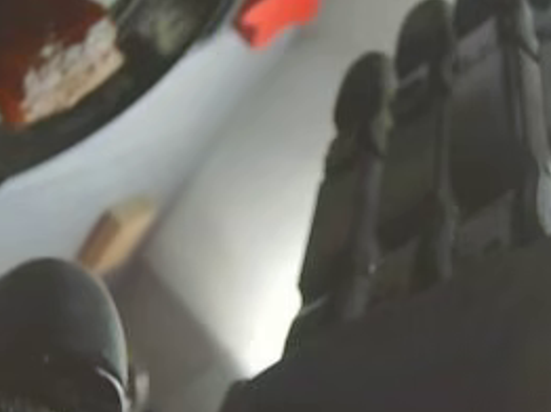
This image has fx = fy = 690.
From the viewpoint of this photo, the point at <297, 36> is 40 centimeters away.
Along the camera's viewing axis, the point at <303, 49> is 41 centimeters out.
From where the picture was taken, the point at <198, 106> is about 38 centimeters away.
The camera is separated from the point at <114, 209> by 42 centimeters.
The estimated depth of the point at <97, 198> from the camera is 40 centimeters.
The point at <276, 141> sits 44 centimeters from the camera.
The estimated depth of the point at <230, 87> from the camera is 39 centimeters.
